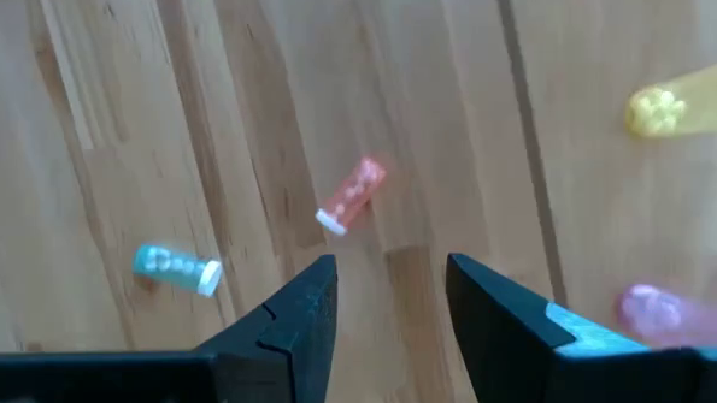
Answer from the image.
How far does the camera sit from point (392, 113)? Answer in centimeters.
31.2
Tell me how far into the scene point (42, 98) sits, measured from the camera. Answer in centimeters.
30.6
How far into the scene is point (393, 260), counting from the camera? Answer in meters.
0.323
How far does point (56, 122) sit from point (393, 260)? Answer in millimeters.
292
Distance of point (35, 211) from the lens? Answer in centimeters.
31.1
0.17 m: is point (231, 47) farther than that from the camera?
Yes
